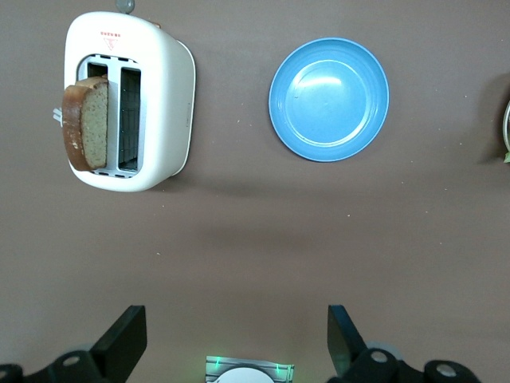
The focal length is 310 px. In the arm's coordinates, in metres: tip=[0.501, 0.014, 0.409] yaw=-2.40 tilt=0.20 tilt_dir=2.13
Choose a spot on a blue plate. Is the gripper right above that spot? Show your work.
Blue plate: at (330, 91)
Going straight down, the gripper lands at: (260, 164)
Error right in the image ≈ 0.121 m
Error up in the image ≈ 0.124 m
Image right, in the arm's axes = (cos(yaw), sin(yaw)) = (cos(-2.40), sin(-2.40)) = (-0.737, -0.675)
Image up, in the arm's axes = (-sin(yaw), cos(yaw)) = (0.675, -0.737)
Move = error right · image right + error up · image up = 0.121 · (-0.737, -0.675) + 0.124 · (0.675, -0.737) = (-0.005, -0.173) m
New position = tip + move = (0.501, 0.014) + (-0.005, -0.173) = (0.496, -0.159) m
Distance to move = √((-0.005)² + (-0.173)²) = 0.173 m
Lined up (within 0.02 m)? 0.173 ≥ 0.02, so no
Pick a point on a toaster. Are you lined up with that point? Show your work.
Toaster: at (147, 65)
Going straight down, the gripper lands at: (260, 164)
Error right in the image ≈ -0.130 m
Error up in the image ≈ 0.153 m
Image right, in the arm's axes = (cos(yaw), sin(yaw)) = (cos(-2.40), sin(-2.40)) = (-0.737, -0.675)
Image up, in the arm's axes = (-sin(yaw), cos(yaw)) = (0.675, -0.737)
Move = error right · image right + error up · image up = -0.130 · (-0.737, -0.675) + 0.153 · (0.675, -0.737) = (0.199, -0.025) m
New position = tip + move = (0.501, 0.014) + (0.199, -0.025) = (0.700, -0.011) m
Distance to move = √(0.199² + (-0.025)²) = 0.201 m
Lined up (within 0.02 m)? 0.201 ≥ 0.02, so no
